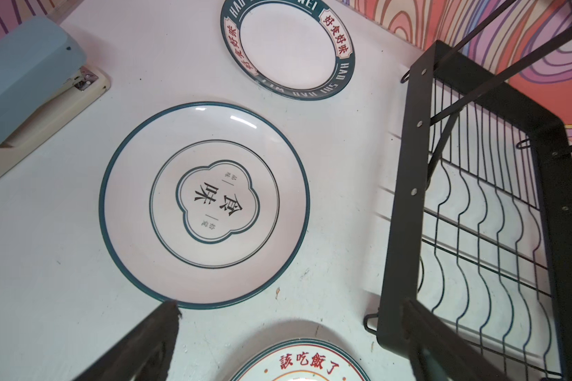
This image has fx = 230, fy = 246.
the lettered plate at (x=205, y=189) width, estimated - 20.0 centimetres
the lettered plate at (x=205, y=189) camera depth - 25.1 centimetres
